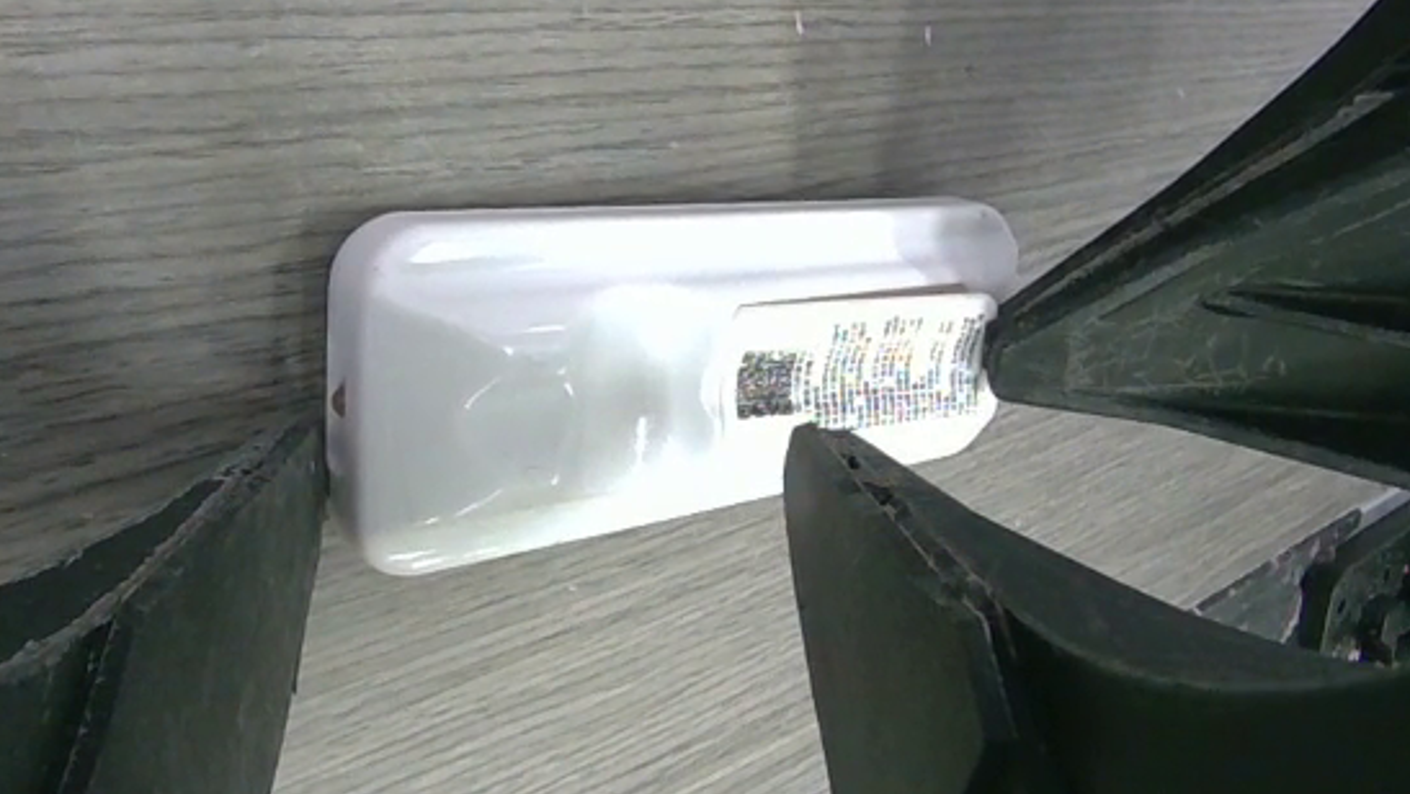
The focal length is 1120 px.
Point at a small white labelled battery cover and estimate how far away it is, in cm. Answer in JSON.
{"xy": [586, 357], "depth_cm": 15.5}
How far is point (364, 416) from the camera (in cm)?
14.3
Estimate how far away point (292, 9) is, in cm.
13.9
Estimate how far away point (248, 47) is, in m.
0.14
